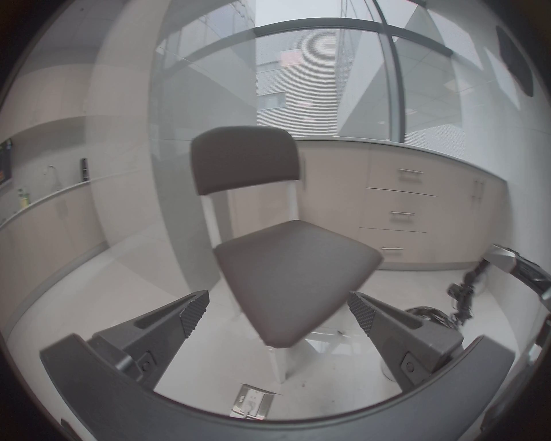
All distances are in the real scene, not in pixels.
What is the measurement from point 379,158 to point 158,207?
38.80 inches

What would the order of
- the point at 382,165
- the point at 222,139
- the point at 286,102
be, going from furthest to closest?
the point at 286,102 > the point at 382,165 > the point at 222,139

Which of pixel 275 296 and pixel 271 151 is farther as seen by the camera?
pixel 271 151

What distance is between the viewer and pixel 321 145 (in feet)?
2.19

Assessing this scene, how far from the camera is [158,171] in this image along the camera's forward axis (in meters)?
0.43

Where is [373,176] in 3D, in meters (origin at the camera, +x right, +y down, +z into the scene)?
(0.489, -0.224, 0.644)

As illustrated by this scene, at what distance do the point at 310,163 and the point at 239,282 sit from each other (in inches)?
25.35

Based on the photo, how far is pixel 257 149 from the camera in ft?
1.48

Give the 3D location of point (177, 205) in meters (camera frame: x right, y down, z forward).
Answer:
(-0.401, -0.064, 0.543)

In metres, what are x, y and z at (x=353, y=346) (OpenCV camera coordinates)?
(0.329, 0.531, 0.464)

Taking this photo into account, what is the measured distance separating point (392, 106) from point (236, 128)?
4.206 feet

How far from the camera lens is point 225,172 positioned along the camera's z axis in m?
0.41

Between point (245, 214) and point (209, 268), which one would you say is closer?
point (209, 268)

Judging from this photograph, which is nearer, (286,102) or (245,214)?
(245,214)

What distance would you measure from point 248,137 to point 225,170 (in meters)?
0.13

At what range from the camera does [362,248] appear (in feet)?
1.24

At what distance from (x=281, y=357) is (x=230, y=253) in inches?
11.07

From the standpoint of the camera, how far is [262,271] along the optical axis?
0.32 metres

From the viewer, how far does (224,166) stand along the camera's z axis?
40.4 centimetres

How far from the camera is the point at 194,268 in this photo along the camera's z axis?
661 millimetres

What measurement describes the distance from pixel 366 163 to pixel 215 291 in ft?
3.52

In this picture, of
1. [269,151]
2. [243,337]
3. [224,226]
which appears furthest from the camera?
[224,226]

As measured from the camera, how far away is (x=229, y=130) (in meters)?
0.39
